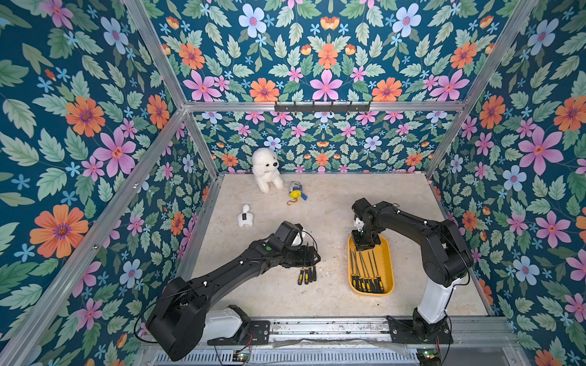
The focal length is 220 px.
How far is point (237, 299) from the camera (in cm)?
83.2
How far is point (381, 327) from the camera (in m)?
0.768
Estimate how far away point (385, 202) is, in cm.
73.5
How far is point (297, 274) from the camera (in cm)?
88.6
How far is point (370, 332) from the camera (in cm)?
76.5
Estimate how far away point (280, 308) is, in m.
0.809
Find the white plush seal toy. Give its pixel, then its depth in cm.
(265, 163), 102.8 cm
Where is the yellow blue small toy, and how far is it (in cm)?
(295, 190), 109.6 cm
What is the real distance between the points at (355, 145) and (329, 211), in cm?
36.6
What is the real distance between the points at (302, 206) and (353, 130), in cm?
43.8
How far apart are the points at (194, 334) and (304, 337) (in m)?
0.430
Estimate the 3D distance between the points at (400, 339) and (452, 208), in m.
0.656
